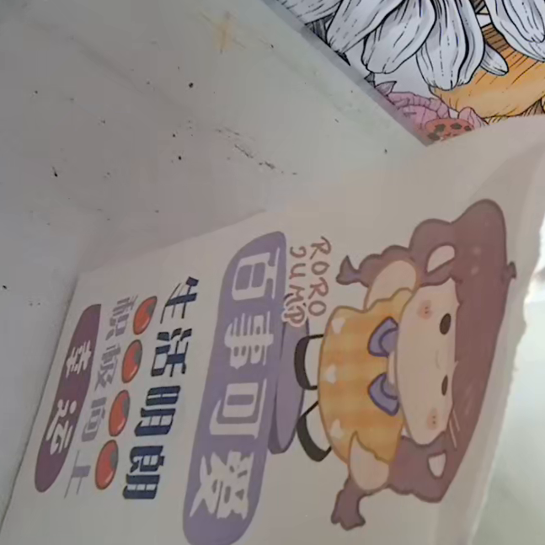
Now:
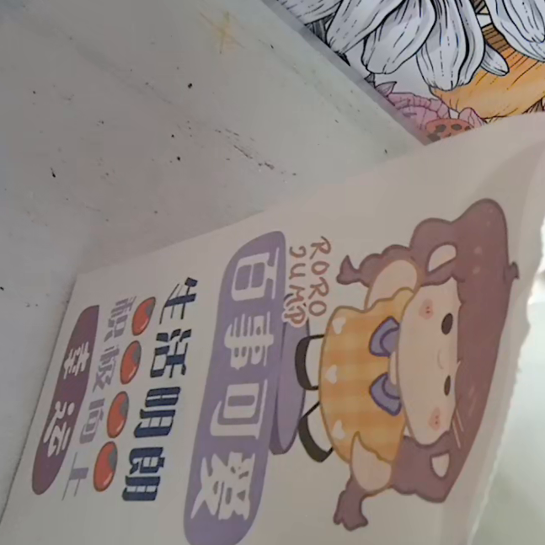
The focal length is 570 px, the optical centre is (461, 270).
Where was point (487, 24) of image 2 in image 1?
[486, 24]
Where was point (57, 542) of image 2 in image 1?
[59, 540]
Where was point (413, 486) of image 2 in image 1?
[410, 486]
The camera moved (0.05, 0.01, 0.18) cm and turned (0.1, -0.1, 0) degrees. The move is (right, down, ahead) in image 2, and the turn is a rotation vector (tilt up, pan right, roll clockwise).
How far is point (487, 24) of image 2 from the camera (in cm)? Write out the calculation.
In image 1: (486, 24)
Lens distortion: small, but non-square pixels can throw off triangulation
Depth ≈ 49.8 cm
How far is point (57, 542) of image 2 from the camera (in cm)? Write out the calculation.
In image 1: (59, 540)
Lens distortion: small, but non-square pixels can throw off triangulation
Depth ≈ 20.6 cm
